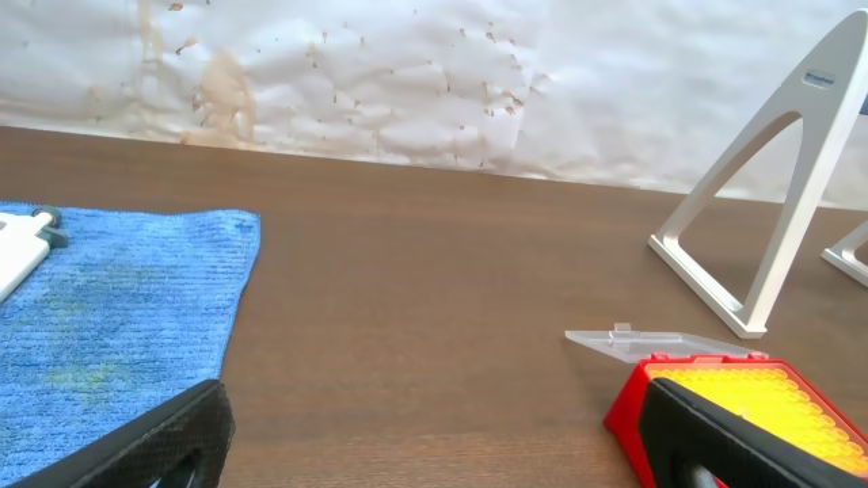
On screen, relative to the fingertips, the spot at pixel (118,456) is lower.
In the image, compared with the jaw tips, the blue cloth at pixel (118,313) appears higher.
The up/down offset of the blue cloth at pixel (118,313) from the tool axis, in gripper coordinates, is 11 cm down.
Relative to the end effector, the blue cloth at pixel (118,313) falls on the left.
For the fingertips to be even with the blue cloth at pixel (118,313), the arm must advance 17 cm.
